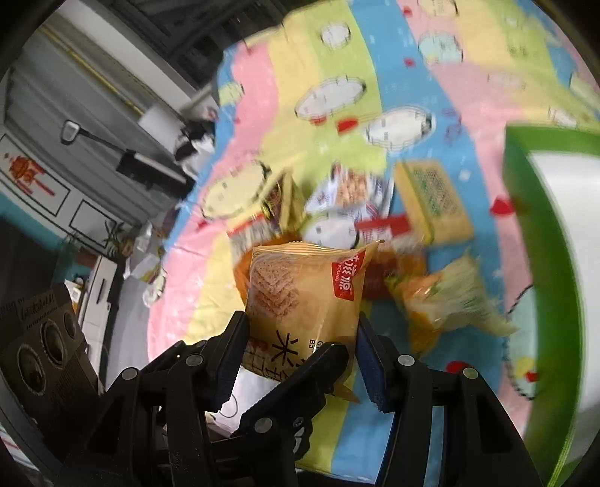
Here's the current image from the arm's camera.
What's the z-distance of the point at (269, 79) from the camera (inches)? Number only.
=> 18.0
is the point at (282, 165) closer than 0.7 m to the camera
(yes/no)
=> yes
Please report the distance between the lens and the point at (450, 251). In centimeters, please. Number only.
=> 16.8
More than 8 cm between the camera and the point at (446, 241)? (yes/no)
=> yes
